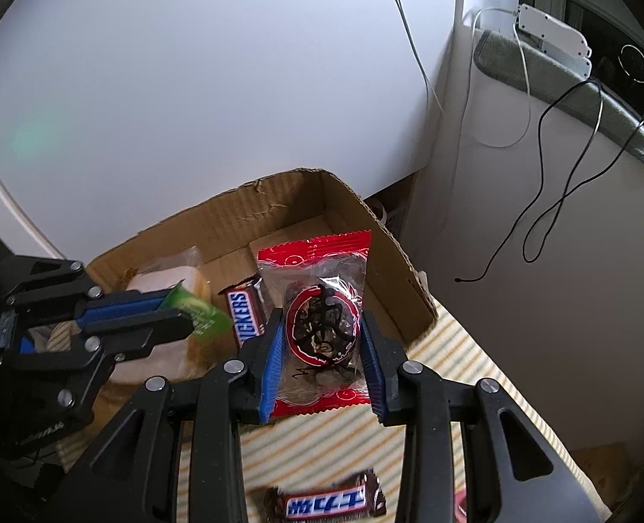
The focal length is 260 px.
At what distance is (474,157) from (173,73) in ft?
1.552

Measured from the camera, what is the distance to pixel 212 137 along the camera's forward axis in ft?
0.743

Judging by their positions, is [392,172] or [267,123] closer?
[267,123]

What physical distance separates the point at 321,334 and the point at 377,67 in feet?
1.086

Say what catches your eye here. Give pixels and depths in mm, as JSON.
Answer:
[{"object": "striped mat", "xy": [467, 365], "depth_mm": 173}, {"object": "open cardboard box", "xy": [275, 203], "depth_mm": 231}, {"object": "green-wrapped snack", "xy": [199, 312], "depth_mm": 114}]

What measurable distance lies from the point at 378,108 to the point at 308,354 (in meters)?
0.348

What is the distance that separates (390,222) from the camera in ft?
2.113

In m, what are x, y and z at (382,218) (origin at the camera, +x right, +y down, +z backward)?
(0.134, -0.096, -0.572)

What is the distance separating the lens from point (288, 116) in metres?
0.262

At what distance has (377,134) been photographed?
0.361m

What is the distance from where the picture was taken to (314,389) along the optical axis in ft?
0.344

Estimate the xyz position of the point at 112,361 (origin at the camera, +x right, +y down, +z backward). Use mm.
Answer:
(-87, 43, -77)

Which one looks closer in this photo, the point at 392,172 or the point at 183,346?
the point at 183,346

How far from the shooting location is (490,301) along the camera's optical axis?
20.34 inches

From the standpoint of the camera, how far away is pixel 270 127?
259 mm

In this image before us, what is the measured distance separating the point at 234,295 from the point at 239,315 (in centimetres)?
1.8

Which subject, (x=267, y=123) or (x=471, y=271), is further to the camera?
(x=471, y=271)

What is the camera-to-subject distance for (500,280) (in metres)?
0.465
